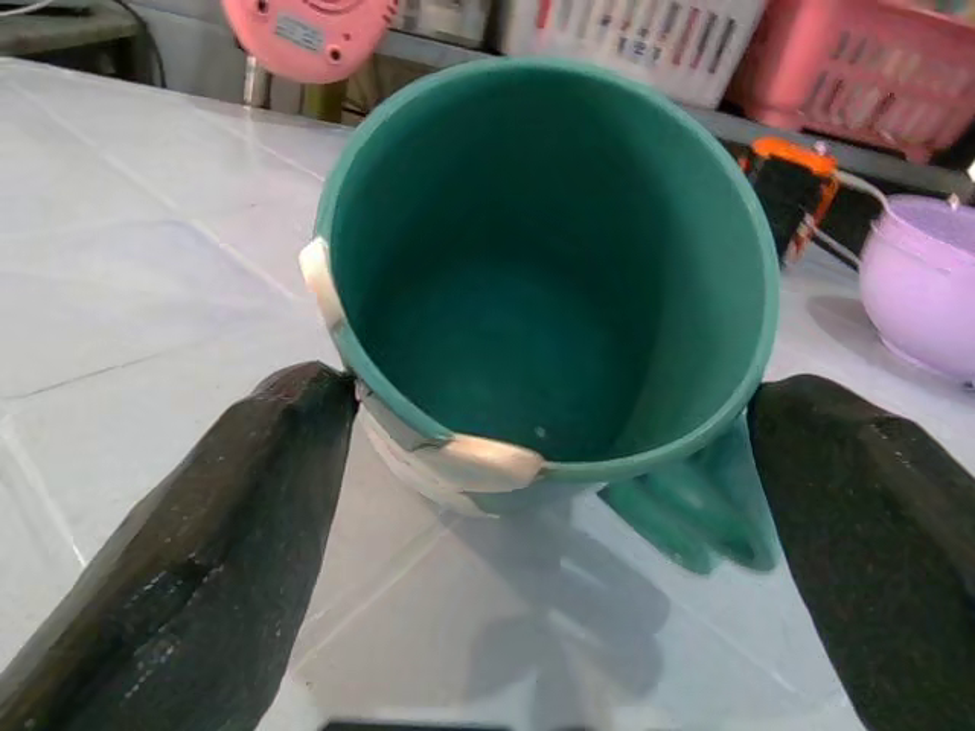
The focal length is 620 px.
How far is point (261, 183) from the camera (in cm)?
37.2
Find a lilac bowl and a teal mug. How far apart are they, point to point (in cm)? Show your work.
Lilac bowl: at (919, 255), depth ~ 34.0 cm
Teal mug: at (540, 267), depth ~ 15.4 cm
Gap across the image ~ 23.0 cm
Depth gap = 34.0 - 15.4 = 18.6 cm
Total distance = sqrt(gap across the image**2 + depth gap**2) = sqrt(23.0**2 + 18.6**2) = 29.6 cm
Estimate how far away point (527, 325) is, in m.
0.160
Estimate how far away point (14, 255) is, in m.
0.237
